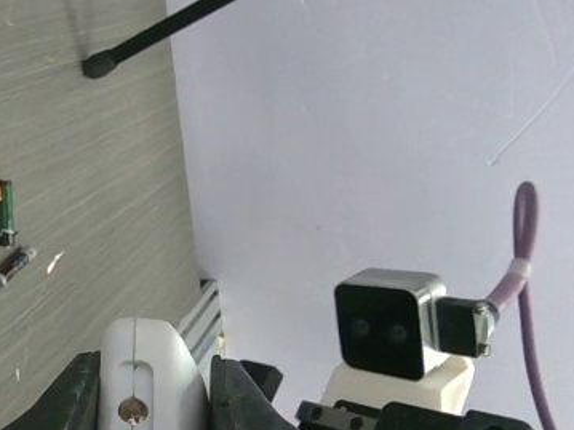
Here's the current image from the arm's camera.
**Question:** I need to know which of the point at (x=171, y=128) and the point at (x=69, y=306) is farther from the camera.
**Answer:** Farther: the point at (x=171, y=128)

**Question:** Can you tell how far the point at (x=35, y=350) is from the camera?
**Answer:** Approximately 0.462 m.

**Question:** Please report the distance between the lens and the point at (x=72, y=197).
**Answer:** Around 0.518 m.

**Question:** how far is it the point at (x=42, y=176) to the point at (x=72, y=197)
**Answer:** Roughly 0.046 m.

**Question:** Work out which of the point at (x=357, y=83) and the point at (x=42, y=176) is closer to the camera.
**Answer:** The point at (x=42, y=176), I think.

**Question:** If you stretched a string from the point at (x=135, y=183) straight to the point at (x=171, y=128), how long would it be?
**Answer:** My estimate is 0.110 m.

